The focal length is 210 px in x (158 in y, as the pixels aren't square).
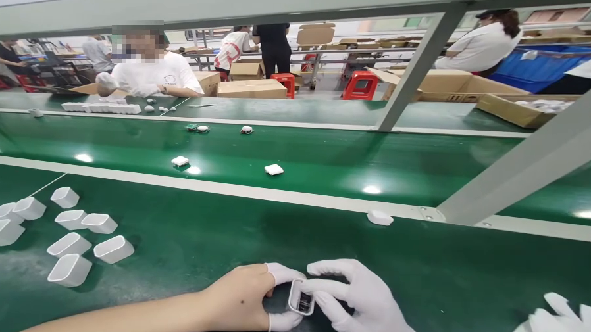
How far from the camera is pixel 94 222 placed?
295 mm

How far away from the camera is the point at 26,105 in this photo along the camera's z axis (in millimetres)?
1052

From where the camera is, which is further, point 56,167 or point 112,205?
point 56,167

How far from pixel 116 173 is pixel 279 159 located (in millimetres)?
446

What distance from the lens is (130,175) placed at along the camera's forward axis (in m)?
0.451

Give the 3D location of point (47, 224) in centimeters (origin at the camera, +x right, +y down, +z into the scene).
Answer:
(-48.7, 16.1, 30.5)

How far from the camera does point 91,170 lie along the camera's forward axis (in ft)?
1.452

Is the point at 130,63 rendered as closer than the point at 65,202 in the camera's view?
No

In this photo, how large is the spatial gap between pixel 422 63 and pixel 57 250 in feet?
3.089

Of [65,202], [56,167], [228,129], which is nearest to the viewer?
[65,202]

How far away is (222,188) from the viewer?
46.0cm

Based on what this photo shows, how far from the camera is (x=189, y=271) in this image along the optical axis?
30.0 centimetres

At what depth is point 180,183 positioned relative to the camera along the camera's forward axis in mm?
452

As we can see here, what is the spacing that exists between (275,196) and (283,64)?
10.032 ft

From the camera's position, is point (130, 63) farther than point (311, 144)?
Yes

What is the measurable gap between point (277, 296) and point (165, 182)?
0.363 metres

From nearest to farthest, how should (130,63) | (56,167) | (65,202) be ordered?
(65,202) < (56,167) < (130,63)

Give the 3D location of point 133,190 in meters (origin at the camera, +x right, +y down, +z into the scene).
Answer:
(-0.375, 0.080, 0.413)

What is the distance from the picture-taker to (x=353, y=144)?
2.353 feet

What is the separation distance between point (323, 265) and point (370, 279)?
0.051 metres

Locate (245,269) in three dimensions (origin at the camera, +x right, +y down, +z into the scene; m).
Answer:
(-0.065, 0.178, 0.275)

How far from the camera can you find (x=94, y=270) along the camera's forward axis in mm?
268

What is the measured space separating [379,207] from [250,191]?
0.261 m
